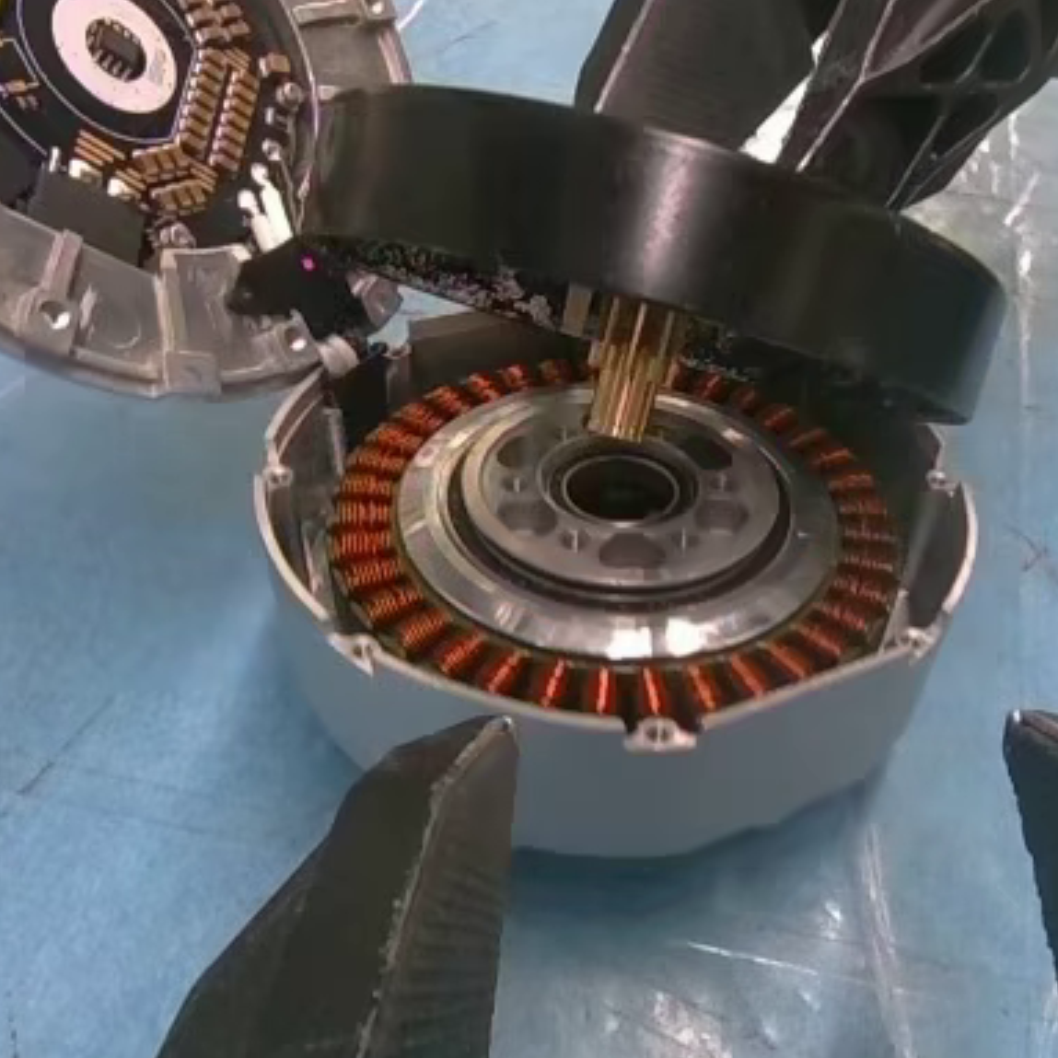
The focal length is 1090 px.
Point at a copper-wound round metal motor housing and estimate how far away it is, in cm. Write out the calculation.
Pixel: (703, 617)
Edge pixels: (258, 519), (921, 682)
Size in the image = √((921 − 258)² + (682 − 519)²) = 683 px
Real size ≈ 8.6 cm
Distance = focal length × real size ÷ size in the image = 1090 × 8.6 ÷ 683 = 13.7 cm
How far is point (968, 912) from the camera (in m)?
0.14
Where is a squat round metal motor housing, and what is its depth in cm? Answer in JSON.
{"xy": [617, 785], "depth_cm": 12.6}
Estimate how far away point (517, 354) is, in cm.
16.3
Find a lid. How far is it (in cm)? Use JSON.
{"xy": [64, 161], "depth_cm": 13.1}
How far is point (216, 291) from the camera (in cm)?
14.0
